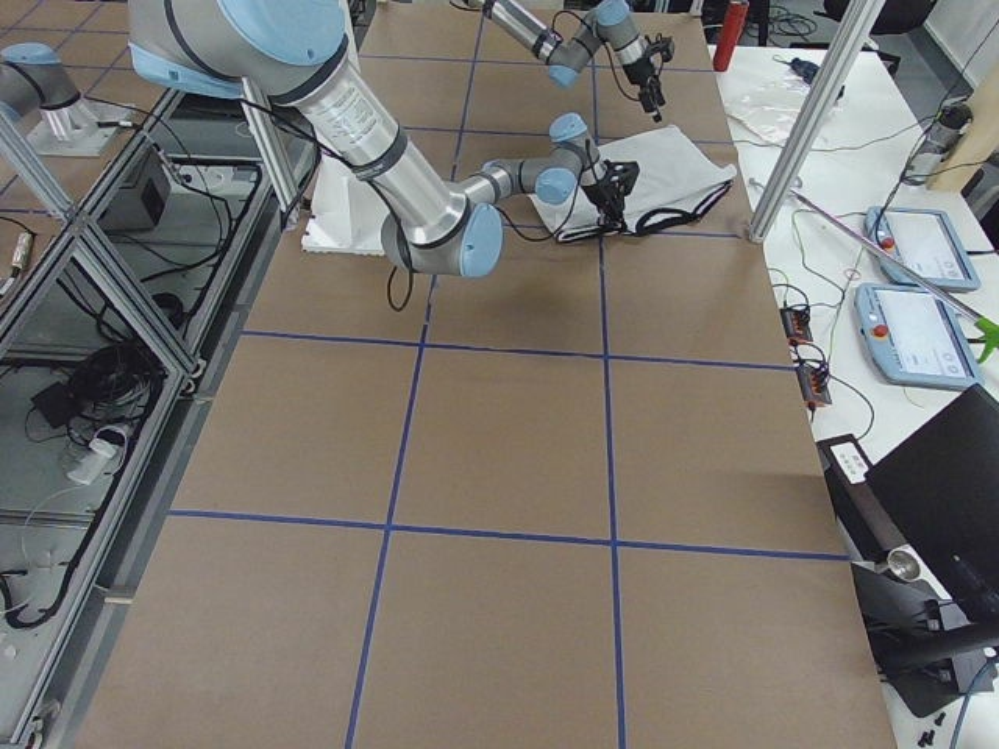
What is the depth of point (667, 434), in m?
1.132
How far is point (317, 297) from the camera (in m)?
1.338
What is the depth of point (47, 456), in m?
1.897
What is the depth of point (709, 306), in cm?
132.0
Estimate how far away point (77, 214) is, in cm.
155.3
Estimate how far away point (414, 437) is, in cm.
112.3
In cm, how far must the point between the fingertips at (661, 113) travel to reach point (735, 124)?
45.7
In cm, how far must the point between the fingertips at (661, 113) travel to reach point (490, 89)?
56.5
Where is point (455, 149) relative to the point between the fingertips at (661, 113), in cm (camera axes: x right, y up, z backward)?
-57.8, -7.8, -6.0
